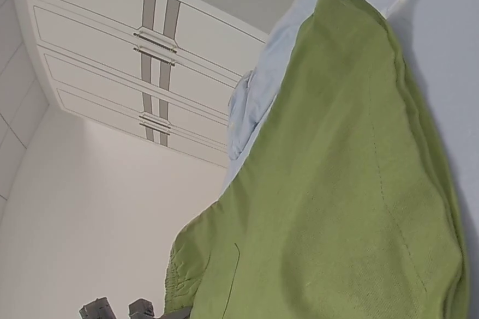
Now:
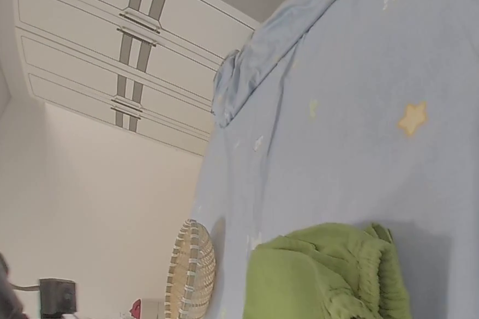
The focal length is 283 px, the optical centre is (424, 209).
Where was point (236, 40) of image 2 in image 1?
[253, 58]
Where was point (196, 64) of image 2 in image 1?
[217, 82]
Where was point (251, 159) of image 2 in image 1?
hidden
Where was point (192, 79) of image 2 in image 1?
[216, 98]
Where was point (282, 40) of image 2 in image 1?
[278, 68]
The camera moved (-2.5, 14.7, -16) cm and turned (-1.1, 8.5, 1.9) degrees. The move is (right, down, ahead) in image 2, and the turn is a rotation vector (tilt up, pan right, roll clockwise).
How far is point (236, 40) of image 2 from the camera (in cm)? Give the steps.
Same point in image 1: (253, 58)
Lens distortion: too large to triangulate
Depth ≈ 109.9 cm
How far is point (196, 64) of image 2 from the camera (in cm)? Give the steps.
Same point in image 1: (217, 82)
Lens distortion: too large to triangulate
Depth ≈ 116.6 cm
